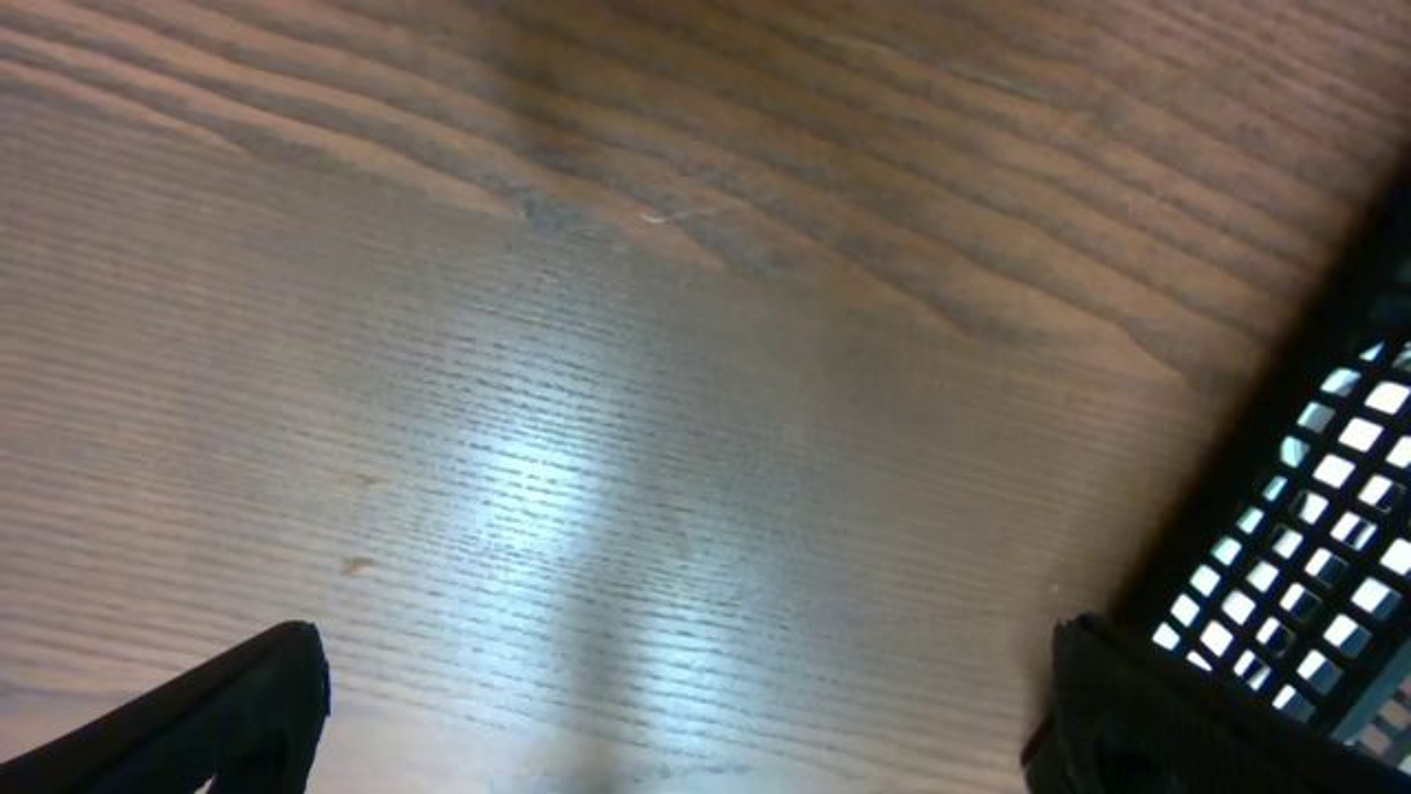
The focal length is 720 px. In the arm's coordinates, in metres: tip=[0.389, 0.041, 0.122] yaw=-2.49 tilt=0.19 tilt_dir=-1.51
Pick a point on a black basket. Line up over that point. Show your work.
Black basket: at (1271, 594)
Going straight down, the gripper lands at: (663, 378)
Gap right in the picture ≈ 0.178 m
Gap up in the picture ≈ -0.057 m
Picture right, in the arm's axes = (cos(yaw), sin(yaw)) = (cos(-2.49), sin(-2.49)) = (-0.795, -0.606)
Picture up, in the arm's axes = (-sin(yaw), cos(yaw)) = (0.606, -0.795)
Move = gap right · picture right + gap up · picture up = 0.178 · (-0.795, -0.606) + (-0.057) · (0.606, -0.795) = (-0.176, -0.063) m
New position = tip + move = (0.389, 0.041) + (-0.176, -0.063) = (0.213, -0.022) m
Distance to move = √((-0.176)² + (-0.063)²) = 0.187 m
Lined up to begin with (within 0.02 m)? 0.187 ≥ 0.02, so no
